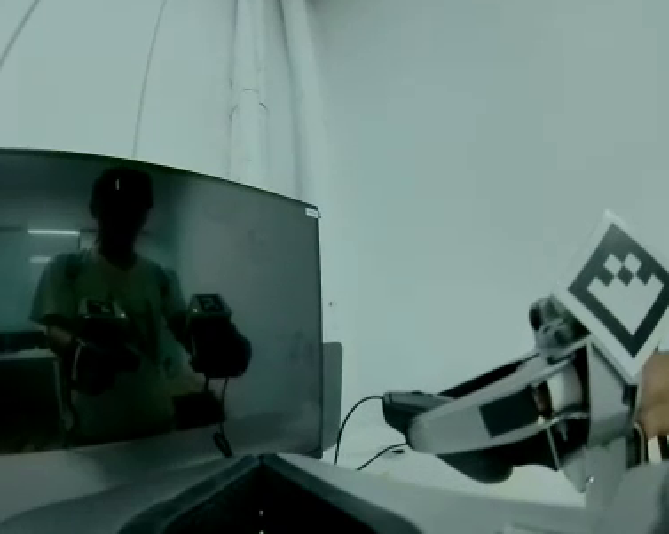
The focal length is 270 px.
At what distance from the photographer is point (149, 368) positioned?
182mm

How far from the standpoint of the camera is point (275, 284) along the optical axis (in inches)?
12.09

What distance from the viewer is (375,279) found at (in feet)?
2.522

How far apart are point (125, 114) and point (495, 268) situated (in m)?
0.822

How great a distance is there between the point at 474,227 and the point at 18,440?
0.816 meters

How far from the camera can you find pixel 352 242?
2.639 ft

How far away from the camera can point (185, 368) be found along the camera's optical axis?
0.208 m

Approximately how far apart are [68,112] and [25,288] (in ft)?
1.383

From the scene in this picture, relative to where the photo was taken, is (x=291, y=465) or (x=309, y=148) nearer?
(x=291, y=465)

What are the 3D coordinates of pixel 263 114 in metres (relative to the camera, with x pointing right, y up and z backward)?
(-0.139, 0.347, -0.565)

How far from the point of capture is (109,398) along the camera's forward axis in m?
0.149

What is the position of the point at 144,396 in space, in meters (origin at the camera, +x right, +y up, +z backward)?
(-0.160, -0.110, -0.173)

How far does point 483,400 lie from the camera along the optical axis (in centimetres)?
13.2

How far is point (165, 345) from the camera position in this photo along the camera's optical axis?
0.198 meters

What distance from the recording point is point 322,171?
26.81 inches

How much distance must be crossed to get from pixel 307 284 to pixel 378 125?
26.33 inches

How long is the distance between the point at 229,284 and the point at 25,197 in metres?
0.207

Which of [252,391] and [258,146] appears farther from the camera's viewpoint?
[258,146]

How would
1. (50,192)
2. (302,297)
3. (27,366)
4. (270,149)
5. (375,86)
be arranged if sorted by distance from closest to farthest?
(27,366) < (50,192) < (302,297) < (270,149) < (375,86)

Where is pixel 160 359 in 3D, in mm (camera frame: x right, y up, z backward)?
(-150, -79, -191)

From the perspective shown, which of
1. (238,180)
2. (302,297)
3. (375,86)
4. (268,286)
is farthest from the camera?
(375,86)

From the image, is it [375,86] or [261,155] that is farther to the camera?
[375,86]

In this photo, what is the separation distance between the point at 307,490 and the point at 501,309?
2.092 ft
